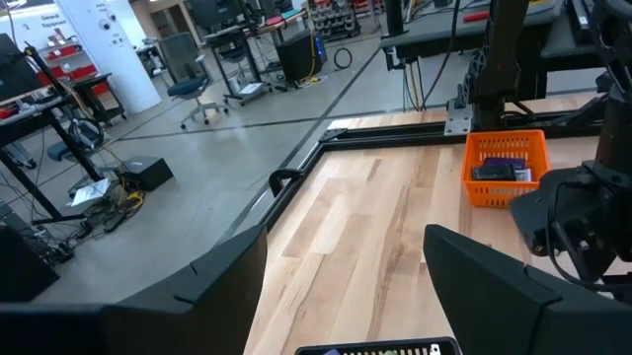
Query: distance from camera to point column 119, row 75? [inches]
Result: about 195 in
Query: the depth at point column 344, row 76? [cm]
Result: about 466 cm
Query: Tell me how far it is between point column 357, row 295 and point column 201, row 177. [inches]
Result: about 117 in
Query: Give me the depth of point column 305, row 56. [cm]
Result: about 483 cm
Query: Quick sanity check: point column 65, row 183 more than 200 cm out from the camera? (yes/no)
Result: yes
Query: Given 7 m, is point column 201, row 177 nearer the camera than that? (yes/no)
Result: yes
